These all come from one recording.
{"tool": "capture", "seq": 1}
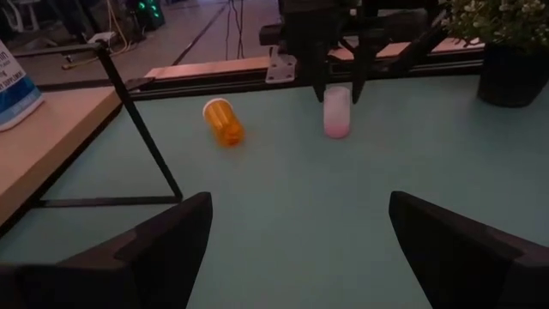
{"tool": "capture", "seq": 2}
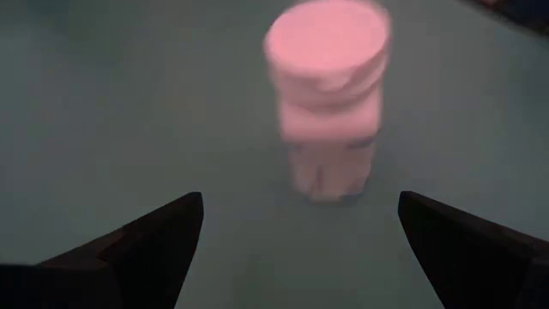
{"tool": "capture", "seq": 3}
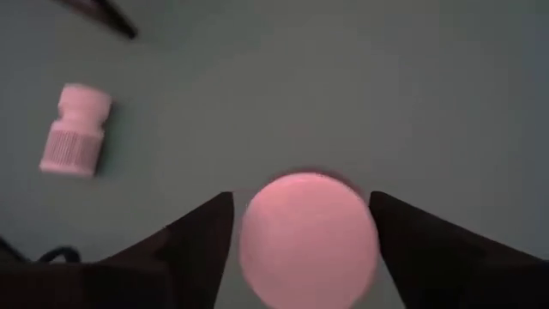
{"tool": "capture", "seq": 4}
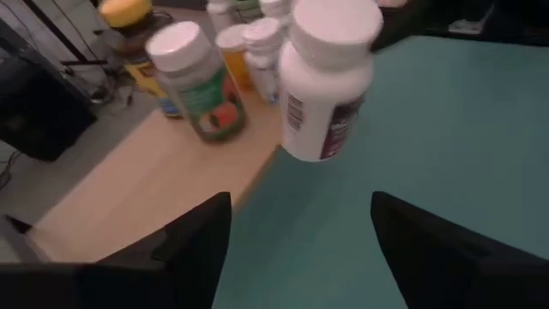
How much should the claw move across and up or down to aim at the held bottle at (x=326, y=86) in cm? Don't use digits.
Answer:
Right: two centimetres and up: four centimetres.
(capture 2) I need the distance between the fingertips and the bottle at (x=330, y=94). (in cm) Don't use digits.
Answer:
Four centimetres.
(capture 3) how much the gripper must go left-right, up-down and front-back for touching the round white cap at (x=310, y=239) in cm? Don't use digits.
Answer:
Right: zero centimetres, down: one centimetre and back: one centimetre.
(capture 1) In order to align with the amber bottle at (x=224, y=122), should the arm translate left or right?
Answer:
Left.
